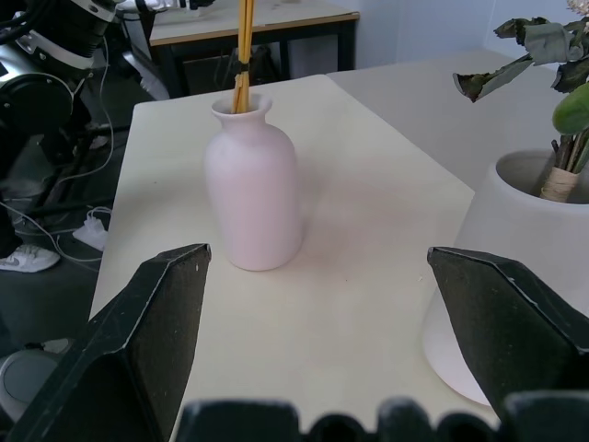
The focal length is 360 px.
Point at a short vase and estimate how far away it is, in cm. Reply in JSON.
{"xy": [255, 197], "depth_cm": 27.5}
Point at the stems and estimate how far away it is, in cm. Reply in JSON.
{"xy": [244, 55], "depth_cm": 24.9}
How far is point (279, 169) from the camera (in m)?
0.274
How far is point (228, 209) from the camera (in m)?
0.283
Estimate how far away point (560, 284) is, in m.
0.157
